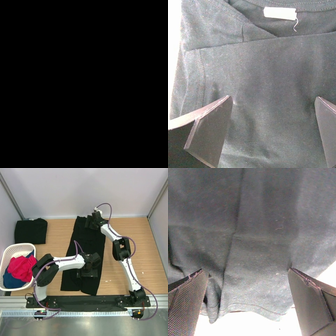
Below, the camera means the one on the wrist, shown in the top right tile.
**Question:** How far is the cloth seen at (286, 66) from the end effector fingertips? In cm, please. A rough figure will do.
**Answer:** About 4 centimeters

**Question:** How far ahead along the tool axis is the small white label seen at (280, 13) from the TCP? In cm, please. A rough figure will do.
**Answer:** About 7 centimeters

